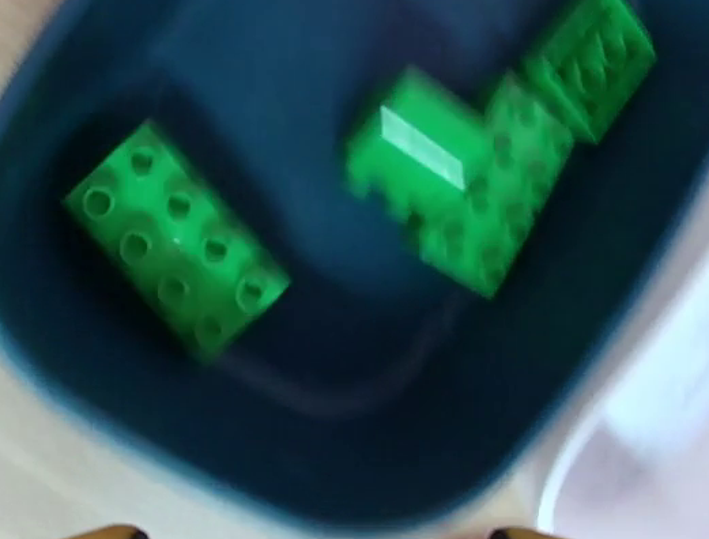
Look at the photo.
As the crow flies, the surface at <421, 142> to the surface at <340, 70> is 0.040 m.
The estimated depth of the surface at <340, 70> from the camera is 0.177 m.
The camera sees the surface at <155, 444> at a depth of 0.127 m.
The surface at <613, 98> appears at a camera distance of 0.179 m.
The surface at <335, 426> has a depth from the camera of 0.195 m.
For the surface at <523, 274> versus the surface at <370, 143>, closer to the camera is the surface at <370, 143>.
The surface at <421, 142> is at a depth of 0.161 m.
